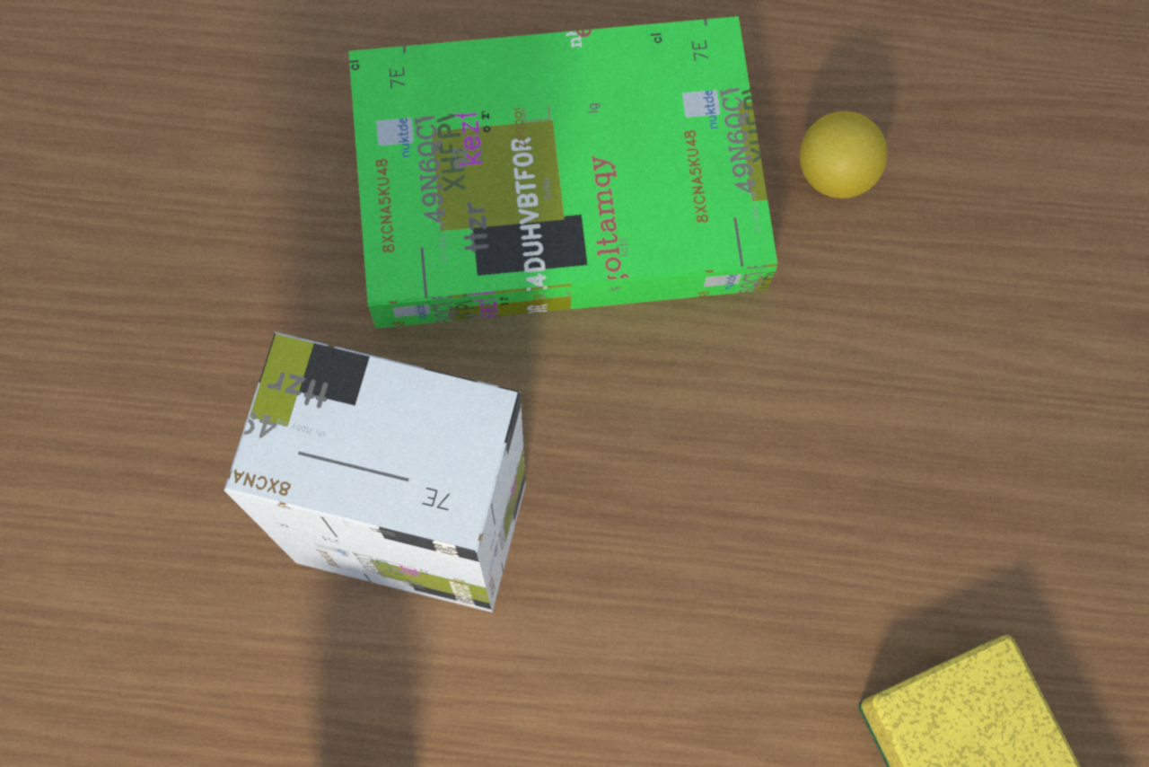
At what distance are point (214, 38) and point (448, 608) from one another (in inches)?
12.69

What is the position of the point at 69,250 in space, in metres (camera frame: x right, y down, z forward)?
(-0.251, -0.066, 0.736)

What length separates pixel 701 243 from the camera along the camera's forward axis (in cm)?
70.6

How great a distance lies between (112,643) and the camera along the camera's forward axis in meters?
0.682

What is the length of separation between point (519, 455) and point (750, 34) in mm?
288

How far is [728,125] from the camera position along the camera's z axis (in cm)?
72.4

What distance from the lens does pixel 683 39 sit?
0.736 metres

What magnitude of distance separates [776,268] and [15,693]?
0.404m

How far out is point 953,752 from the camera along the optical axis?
0.642 metres

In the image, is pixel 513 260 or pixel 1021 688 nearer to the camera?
pixel 1021 688

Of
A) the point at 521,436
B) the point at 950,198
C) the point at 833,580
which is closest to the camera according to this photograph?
the point at 521,436

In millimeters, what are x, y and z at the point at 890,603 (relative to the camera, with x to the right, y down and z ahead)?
(148, 103, 695)

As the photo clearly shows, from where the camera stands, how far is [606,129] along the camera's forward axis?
72.2 centimetres

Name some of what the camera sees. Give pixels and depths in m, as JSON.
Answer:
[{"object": "book", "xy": [558, 171], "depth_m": 0.715}, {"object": "box", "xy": [382, 470], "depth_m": 0.539}]

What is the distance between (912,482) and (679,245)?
0.525 ft

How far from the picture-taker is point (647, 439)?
714mm

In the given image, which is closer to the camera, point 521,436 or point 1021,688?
point 521,436

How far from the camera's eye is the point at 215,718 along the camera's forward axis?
674 mm
